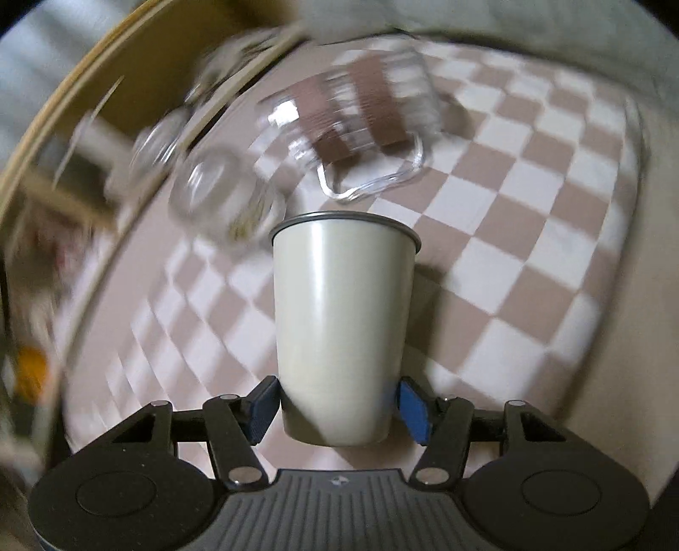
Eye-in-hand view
I'd like to know the distance between the cream cup near (342, 322) and the spot at pixel (344, 108). Tell me briefly.
Straight line: 15.8 cm.

The cream cup near (342, 322) — depth? Tell me briefly.
That's 12.2 cm.

What's the distance from my viewpoint to the spot at pixel (251, 51)? Tell me briefly.
51.6 cm.

When you look at this photo, can you tell me which of the two, the spot at pixel (222, 152) or the spot at pixel (213, 73), is positioned farther away from the camera that took it? Tell me briefly.
The spot at pixel (213, 73) is more distant.

